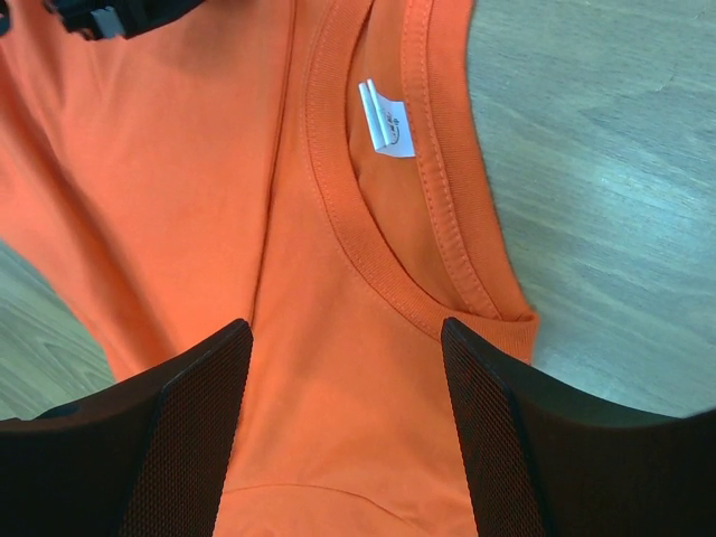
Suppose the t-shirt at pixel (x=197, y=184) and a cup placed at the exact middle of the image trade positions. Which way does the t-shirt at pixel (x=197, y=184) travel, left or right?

right

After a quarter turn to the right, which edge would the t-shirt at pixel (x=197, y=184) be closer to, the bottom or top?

top

